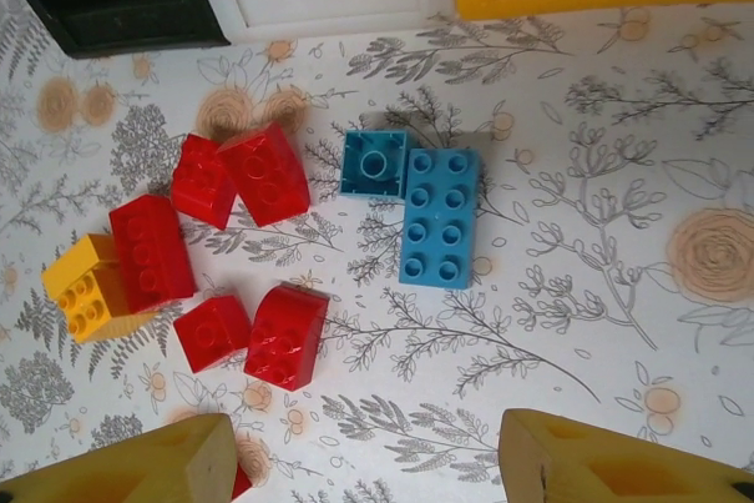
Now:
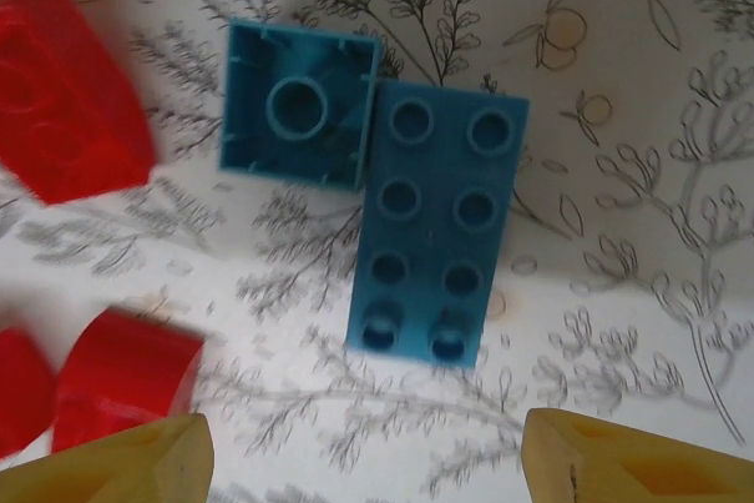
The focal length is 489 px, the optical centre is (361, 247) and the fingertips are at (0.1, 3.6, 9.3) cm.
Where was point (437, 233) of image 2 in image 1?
[438, 213]
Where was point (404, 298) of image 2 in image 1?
[425, 249]
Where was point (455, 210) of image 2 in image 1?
[444, 200]
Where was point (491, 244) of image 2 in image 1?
[464, 216]
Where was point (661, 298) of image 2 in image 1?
[581, 255]
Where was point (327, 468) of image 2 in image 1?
[396, 378]
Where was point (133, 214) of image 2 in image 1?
[299, 231]
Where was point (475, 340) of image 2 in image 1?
[465, 271]
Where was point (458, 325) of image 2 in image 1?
[453, 261]
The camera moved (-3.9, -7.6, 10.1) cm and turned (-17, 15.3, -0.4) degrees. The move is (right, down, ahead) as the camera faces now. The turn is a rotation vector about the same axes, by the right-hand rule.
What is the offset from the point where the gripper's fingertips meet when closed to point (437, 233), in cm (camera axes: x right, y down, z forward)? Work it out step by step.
Same point in image 1: (438, 213)
Lens distortion: small
Corrected for the turn = (438, 213) rotated by (17, -15.3, 0.4) degrees = (307, 59)
Parallax in y = 59 - 233 = -174 px
Pixels from centre = 59 - 247 = -188 px
Depth = (focal length * move down - pixels from centre * move ahead) / parallax = (489 * (-7.6) - (-188) * 10.1) / (-174) = (-3716.4 - (-1898.8)) / (-174) = -1817.6 / (-174) = 10.4 cm
Right of the camera = (x - centre x) * depth / focal length = (437 - 361) * 10.4 / 489 = 1.6 cm
Down from the camera = (y - centre y) * depth / focal length = (233 - 247) * 10.4 / 489 = -0.3 cm
From the fingertips = (right, down, depth) - fingertips = (1.6, -0.3, 10.4) - (0.1, 3.6, 9.3) = (1.5, -3.9, 1.1) cm
If I closed now, would that point be between the fingertips? no
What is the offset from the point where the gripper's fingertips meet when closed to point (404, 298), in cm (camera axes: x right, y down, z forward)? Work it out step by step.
Same point in image 1: (425, 249)
Lens distortion: small
Corrected for the turn = (425, 249) rotated by (17, -15.3, 0.4) degrees = (293, 99)
Parallax in y = 99 - 298 = -199 px
Pixels from centre = 99 - 247 = -148 px
Depth = (focal length * move down - pixels from centre * move ahead) / parallax = (489 * (-7.6) - (-148) * 10.1) / (-199) = (-3716.4 - (-1494.8)) / (-199) = -2221.6 / (-199) = 11.2 cm
Right of the camera = (x - centre x) * depth / focal length = (404 - 361) * 11.2 / 489 = 1.0 cm
Down from the camera = (y - centre y) * depth / focal length = (298 - 247) * 11.2 / 489 = 1.2 cm
From the fingertips = (right, down, depth) - fingertips = (1.0, 1.2, 11.2) - (0.1, 3.6, 9.3) = (0.9, -2.4, 1.9) cm
If I closed now, would that point be between the fingertips? no
